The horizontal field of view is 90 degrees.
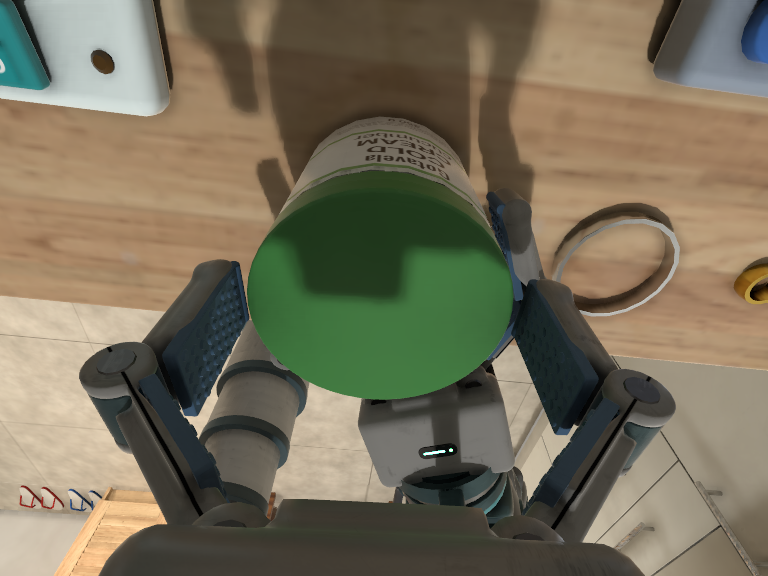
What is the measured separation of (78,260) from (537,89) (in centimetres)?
26.4

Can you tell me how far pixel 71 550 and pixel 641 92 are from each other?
9.104ft

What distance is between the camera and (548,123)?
179mm

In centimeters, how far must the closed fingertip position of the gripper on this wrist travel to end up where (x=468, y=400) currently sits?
7.7

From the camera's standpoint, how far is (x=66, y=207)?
8.18 inches

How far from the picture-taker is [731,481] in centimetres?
78.7

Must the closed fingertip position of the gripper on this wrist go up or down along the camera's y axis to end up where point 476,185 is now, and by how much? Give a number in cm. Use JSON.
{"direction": "up", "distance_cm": 5.6}

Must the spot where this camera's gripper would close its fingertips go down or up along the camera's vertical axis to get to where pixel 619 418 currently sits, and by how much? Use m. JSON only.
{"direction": "down", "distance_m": 0.026}

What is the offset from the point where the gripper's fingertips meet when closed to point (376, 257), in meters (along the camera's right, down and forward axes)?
(-0.002, -0.012, -0.021)

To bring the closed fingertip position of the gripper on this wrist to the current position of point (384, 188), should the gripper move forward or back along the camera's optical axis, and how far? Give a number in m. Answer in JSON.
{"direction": "back", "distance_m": 0.032}

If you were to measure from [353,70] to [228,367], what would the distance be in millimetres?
625

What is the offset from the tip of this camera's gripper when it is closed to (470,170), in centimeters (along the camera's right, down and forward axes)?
(4.3, -6.2, 5.6)

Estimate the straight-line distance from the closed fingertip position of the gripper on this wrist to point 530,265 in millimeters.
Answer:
66

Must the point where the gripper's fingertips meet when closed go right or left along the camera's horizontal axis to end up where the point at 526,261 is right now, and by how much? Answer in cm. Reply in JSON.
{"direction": "right", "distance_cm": 5.9}

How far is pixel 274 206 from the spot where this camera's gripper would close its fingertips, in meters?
0.102

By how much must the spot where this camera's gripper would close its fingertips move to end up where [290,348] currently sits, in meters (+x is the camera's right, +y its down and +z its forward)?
(-0.033, 0.018, 0.002)

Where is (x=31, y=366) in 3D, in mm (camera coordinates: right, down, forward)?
(-1477, 329, 1616)

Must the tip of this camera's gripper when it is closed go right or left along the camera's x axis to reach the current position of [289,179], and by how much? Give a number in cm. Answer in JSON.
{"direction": "left", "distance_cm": 4.8}

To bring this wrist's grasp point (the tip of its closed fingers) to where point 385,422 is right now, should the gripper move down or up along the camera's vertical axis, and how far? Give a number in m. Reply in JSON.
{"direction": "down", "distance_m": 0.061}

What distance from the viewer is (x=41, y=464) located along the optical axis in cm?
205.9
